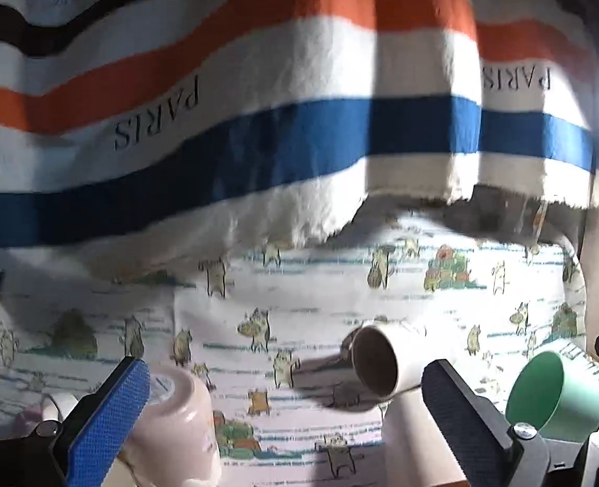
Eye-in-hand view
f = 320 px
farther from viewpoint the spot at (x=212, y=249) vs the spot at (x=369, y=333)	The spot at (x=369, y=333)
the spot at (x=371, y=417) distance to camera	28.8 centimetres
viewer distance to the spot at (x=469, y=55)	28.6 centimetres
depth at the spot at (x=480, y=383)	32.7 centimetres
